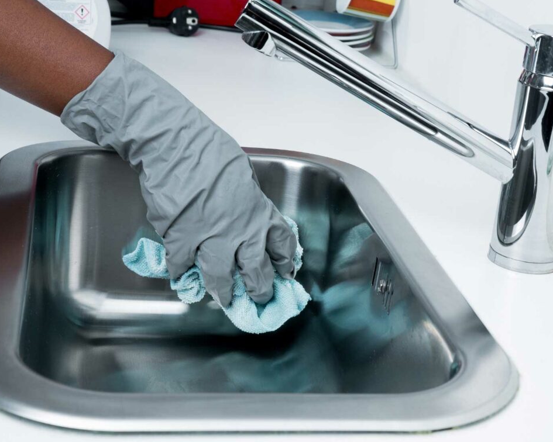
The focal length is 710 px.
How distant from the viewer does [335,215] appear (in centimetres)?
90

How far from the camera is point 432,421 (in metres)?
0.48

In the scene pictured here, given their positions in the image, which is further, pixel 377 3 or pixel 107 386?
pixel 377 3

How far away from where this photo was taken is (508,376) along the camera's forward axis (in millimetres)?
541

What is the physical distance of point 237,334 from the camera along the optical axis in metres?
0.89

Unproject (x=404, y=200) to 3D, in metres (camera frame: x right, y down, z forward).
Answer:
(0.15, -0.02, 0.85)

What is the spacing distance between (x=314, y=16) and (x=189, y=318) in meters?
0.81

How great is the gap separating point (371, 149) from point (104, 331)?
17.4 inches

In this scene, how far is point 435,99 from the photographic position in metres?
0.65

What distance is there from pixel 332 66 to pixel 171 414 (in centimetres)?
33

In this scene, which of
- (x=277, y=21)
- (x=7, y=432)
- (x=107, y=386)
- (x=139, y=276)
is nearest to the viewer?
(x=7, y=432)

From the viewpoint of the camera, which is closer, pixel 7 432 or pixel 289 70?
pixel 7 432

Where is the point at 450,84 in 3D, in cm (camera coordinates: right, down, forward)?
(28, -22, 116)

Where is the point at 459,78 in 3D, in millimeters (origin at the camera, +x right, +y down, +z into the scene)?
(292, -227, 1128)

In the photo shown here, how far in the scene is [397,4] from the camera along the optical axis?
138 centimetres

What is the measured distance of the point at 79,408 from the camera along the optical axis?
460mm

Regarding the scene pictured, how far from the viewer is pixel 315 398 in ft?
1.61

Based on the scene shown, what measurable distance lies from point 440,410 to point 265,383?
33cm

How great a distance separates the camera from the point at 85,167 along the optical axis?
90 centimetres

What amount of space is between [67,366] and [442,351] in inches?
16.3

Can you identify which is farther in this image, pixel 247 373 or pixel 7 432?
pixel 247 373

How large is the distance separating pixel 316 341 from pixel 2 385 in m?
0.45

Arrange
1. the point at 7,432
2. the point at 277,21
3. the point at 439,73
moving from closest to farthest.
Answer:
1. the point at 7,432
2. the point at 277,21
3. the point at 439,73
